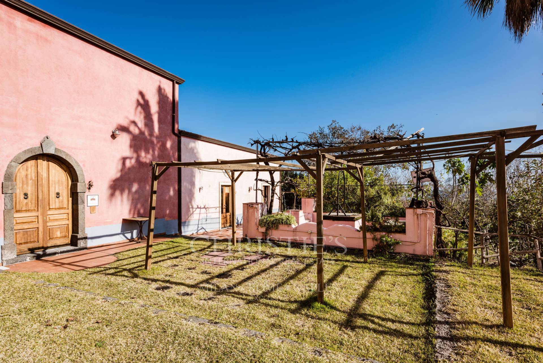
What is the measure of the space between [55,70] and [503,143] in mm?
9820

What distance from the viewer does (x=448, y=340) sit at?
2965mm

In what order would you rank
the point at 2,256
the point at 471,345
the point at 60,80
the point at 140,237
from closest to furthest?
1. the point at 471,345
2. the point at 2,256
3. the point at 60,80
4. the point at 140,237

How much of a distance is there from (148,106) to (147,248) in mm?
6060

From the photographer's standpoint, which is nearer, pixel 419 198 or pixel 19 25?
pixel 19 25

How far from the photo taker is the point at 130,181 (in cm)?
895

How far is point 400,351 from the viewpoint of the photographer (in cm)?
274

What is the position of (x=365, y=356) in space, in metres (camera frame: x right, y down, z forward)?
(0.95, 1.78, 2.66)

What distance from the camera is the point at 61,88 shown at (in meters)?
7.16

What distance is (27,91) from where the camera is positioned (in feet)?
21.3

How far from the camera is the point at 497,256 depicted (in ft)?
20.8

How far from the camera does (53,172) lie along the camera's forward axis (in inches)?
284

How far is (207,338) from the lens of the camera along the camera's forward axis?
300 centimetres

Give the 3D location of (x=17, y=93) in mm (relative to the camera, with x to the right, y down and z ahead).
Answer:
(-6125, -2115, 6340)

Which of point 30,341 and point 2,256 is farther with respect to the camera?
point 2,256

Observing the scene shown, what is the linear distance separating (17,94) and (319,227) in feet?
25.4

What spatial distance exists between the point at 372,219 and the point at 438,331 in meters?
4.63

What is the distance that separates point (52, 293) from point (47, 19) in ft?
22.6

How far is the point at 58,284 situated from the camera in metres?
4.79

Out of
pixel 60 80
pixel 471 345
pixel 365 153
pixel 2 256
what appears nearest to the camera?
pixel 471 345

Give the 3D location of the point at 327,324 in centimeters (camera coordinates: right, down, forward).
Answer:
(71, 182, 335)

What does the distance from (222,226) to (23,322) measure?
9.26 m
